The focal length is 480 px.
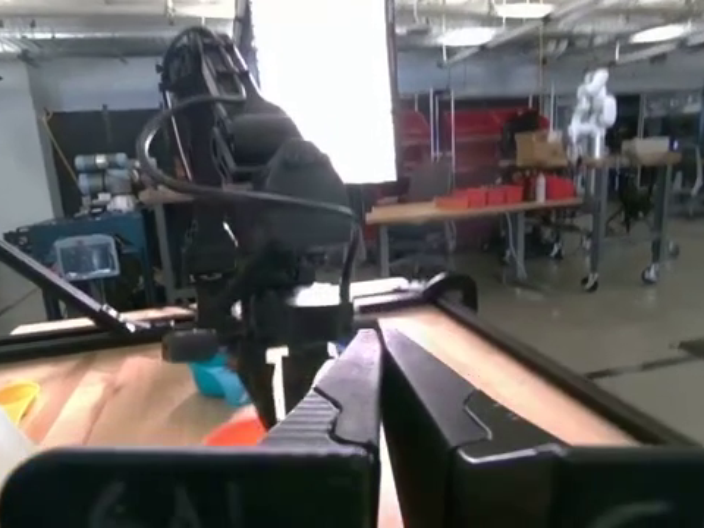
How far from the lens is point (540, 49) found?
11.156 feet

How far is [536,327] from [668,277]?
5.020 ft

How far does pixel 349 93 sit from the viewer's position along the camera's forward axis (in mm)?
1661

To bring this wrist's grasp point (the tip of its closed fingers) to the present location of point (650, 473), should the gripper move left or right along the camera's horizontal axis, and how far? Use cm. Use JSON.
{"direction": "right", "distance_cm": 1.7}

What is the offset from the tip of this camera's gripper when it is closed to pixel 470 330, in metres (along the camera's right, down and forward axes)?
(0.166, 0.078, 0.592)

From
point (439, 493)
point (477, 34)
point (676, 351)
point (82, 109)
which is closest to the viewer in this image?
point (439, 493)

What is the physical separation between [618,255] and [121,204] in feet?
13.43

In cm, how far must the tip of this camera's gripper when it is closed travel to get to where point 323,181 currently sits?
23.2

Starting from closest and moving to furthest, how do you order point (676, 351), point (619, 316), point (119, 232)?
point (119, 232) → point (676, 351) → point (619, 316)

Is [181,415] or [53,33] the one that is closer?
[181,415]

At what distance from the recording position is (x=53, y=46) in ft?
11.30

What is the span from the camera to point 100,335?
2.290 ft

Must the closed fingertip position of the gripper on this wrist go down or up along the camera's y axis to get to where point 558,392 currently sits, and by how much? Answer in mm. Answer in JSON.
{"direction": "down", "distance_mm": 119}

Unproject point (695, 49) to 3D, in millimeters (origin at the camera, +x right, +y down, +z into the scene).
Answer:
(2517, -1577, 3586)

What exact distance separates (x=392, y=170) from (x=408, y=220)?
25.62 inches

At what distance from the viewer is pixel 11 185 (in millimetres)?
3480

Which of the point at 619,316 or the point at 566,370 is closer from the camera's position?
the point at 566,370

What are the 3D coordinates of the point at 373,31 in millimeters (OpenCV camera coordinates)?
(69, -780, 1597)

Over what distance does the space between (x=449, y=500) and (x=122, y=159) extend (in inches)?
94.74

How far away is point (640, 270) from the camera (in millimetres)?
3937

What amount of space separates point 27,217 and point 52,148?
571 mm

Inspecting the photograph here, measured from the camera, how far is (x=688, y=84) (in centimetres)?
363.8

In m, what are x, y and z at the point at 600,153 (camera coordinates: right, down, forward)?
(1.165, -0.521, 2.281)

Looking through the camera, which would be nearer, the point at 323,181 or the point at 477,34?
the point at 323,181

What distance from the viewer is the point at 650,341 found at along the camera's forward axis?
8.712 ft

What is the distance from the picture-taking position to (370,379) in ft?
0.26
